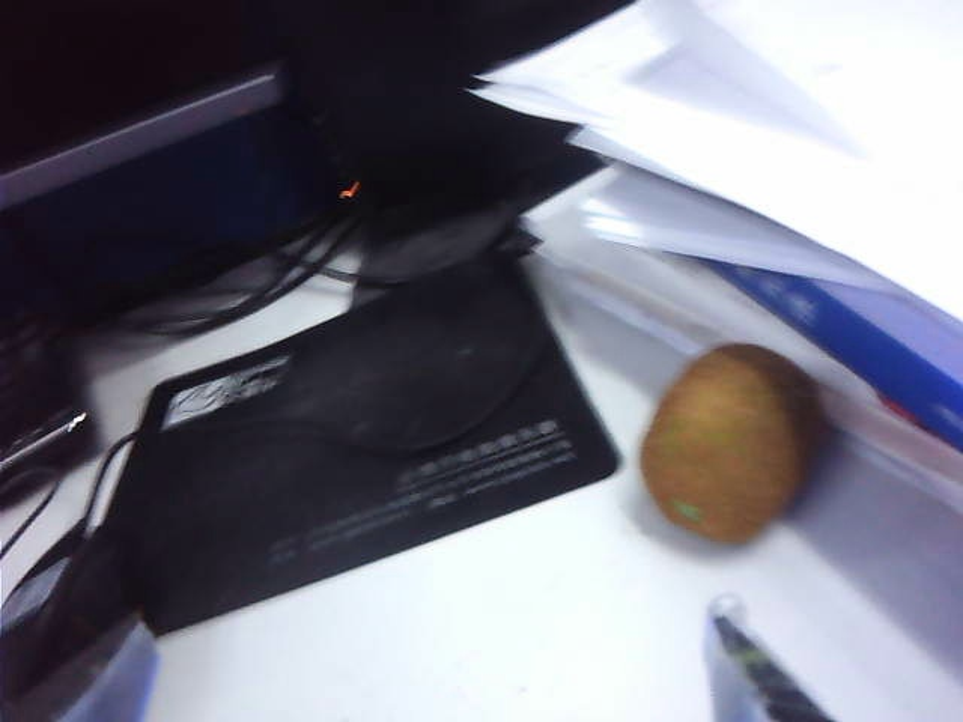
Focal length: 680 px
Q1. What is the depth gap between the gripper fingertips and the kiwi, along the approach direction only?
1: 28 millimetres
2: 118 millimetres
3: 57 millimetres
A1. 2

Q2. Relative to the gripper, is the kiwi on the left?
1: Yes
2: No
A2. 2

